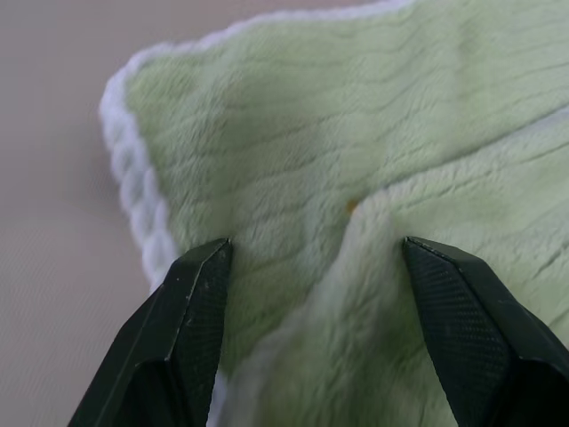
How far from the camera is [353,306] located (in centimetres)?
8.8

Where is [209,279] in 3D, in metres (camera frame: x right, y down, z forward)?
(-0.017, 0.015, 0.081)

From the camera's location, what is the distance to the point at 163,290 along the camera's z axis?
71 mm

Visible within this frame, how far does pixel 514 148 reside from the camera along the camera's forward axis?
119mm

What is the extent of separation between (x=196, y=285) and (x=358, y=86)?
85 mm

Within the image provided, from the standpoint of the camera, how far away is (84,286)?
86 mm

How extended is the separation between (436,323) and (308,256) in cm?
3.6

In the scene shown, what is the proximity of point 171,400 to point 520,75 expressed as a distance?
16.3cm

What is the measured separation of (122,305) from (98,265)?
0.01m

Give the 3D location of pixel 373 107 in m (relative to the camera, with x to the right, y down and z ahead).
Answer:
(0.030, -0.036, 0.116)

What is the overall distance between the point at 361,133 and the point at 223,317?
0.07 meters

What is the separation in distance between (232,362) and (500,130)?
119mm

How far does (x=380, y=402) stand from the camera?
0.262ft

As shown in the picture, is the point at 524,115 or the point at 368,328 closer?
the point at 368,328

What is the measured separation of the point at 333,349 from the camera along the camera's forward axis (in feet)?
0.27

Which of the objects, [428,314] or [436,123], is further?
[436,123]

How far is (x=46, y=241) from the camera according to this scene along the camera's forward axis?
88mm

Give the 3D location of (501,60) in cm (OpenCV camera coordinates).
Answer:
(8.7, -6.2, 13.8)

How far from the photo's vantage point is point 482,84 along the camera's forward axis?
0.13 meters

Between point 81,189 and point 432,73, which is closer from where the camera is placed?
point 81,189

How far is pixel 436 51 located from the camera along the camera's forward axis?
0.421 feet
